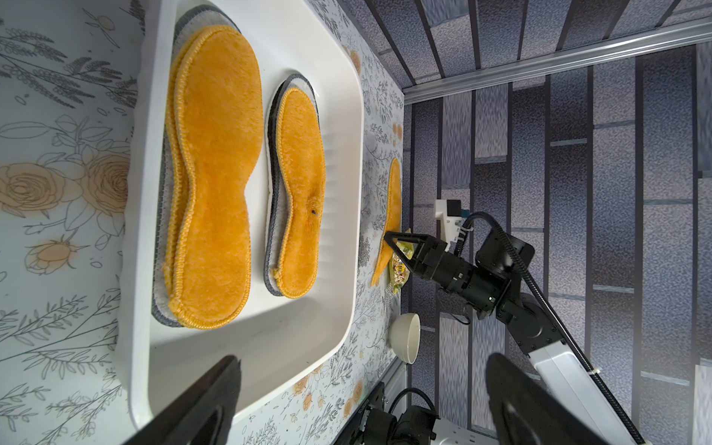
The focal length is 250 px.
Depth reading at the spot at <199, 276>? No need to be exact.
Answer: approximately 7in
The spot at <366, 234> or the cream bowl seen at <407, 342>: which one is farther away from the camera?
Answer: the cream bowl seen at <407, 342>
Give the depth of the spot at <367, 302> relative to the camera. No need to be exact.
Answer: approximately 22in
